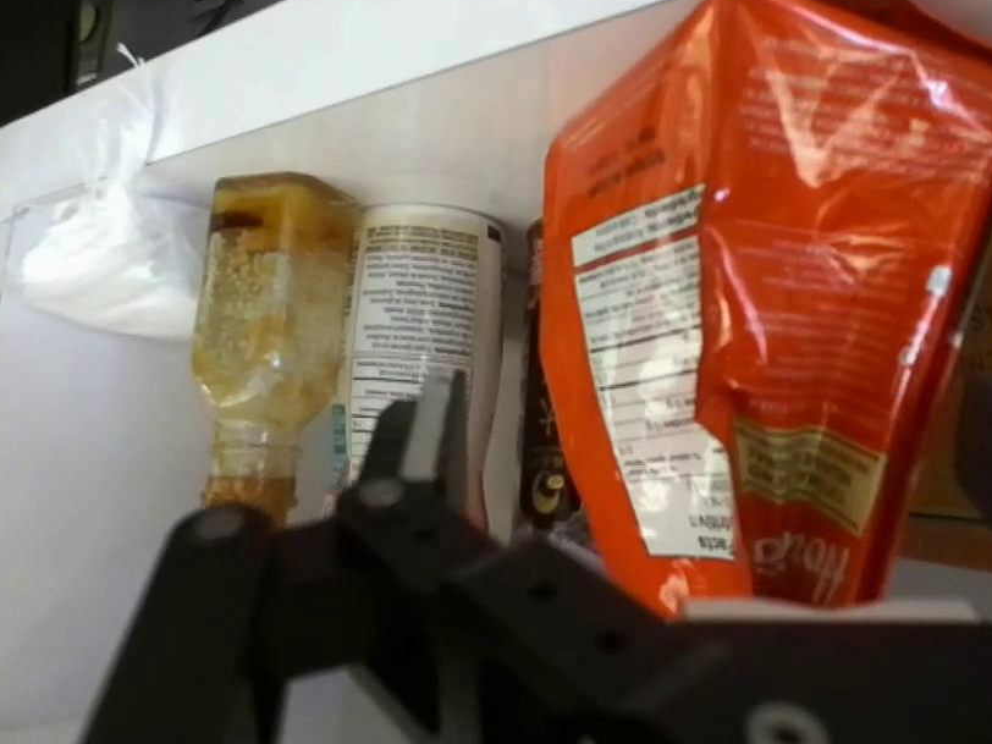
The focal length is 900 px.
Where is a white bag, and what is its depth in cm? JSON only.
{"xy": [116, 262], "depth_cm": 32.0}
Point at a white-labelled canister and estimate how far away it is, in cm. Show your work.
Position in the image: (428, 315)
Endpoints: (346, 351), (500, 368)
Span in pixels = sqrt((500 - 346)^2 + (368 - 351)^2) = 155 px
Physical span ≈ 5.6 cm
Distance from the camera = focal length * physical span / span in pixels = 900 * 5.6 / 155 = 32.5 cm
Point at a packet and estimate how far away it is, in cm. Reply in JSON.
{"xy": [806, 181], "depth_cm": 16.4}
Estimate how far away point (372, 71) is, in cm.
23.8
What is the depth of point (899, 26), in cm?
16.5
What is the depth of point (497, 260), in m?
0.34
